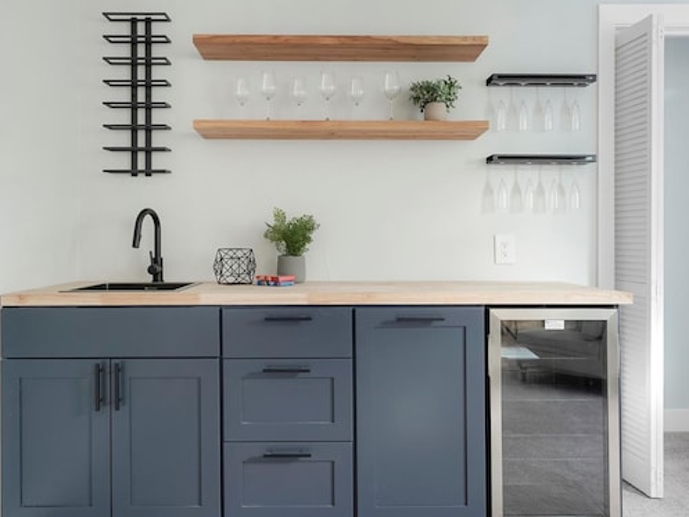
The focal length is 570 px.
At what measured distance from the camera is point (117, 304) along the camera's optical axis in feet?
6.70

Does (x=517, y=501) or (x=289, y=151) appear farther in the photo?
(x=289, y=151)

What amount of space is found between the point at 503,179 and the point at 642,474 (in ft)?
4.81

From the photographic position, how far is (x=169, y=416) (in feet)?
6.81

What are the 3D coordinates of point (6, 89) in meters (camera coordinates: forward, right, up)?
(2.05, -1.26, 0.63)

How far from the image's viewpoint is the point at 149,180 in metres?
2.71

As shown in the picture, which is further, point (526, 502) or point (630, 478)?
point (630, 478)

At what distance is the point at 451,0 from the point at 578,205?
1.18 metres

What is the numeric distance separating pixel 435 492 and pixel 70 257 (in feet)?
6.30

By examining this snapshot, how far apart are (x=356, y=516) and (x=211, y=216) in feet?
4.87

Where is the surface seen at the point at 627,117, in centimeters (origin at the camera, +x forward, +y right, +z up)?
(270, 132, 66)

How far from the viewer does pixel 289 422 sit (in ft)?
6.88

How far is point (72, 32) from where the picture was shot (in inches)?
104

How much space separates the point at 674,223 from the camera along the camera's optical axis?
346cm

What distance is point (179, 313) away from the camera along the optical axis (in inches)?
81.5

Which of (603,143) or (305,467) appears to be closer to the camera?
(305,467)

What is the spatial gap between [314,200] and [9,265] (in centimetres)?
134

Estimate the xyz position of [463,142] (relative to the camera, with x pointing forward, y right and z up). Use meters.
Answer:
(2.77, 0.58, 0.57)

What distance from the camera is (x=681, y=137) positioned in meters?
3.44

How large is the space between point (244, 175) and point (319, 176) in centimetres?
37

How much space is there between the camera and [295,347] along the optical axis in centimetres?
210
